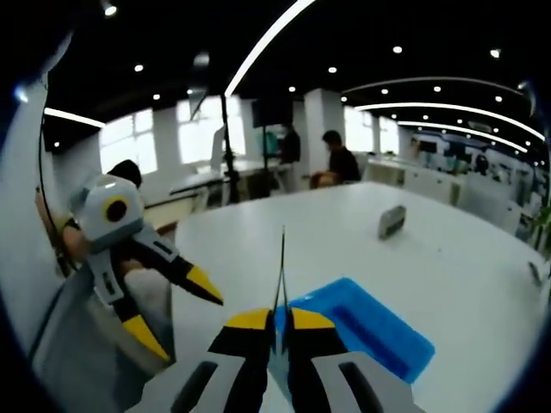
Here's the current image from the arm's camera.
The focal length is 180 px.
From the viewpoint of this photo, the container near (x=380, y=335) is 17.2 centimetres away.
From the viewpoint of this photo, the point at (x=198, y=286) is 17.3 centimetres away.
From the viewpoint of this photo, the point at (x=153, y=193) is 364.4 centimetres away.
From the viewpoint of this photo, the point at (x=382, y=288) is 27.2 centimetres away.
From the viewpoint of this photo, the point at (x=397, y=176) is 251.1 centimetres away.
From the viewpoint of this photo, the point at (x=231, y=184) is 97.5 centimetres away.
